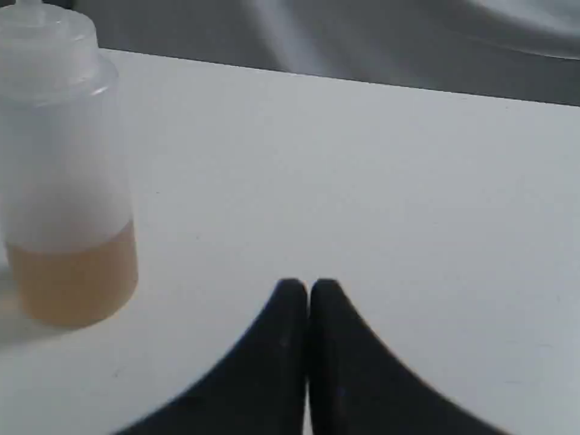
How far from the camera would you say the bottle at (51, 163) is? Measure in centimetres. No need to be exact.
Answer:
26cm
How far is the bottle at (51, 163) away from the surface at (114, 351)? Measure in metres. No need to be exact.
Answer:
0.11m
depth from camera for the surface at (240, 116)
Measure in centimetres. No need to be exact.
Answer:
56cm
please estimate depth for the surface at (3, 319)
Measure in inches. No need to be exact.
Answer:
12in
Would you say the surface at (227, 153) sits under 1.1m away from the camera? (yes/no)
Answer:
Yes
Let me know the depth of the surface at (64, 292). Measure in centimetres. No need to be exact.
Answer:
31cm
